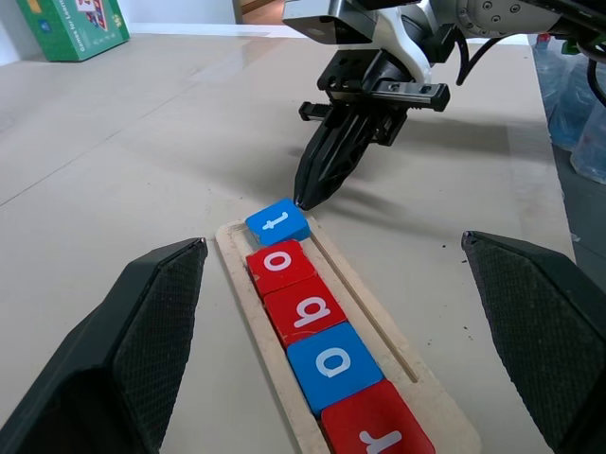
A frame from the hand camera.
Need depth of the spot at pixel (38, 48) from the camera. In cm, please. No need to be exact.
65 centimetres
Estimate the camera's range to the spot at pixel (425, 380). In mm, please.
158 millimetres
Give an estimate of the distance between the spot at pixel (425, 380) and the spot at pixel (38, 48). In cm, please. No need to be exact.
82 centimetres
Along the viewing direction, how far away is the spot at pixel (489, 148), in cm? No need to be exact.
30 centimetres
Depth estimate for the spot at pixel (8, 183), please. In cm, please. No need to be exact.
31 centimetres
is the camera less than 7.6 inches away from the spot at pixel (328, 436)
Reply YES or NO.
YES
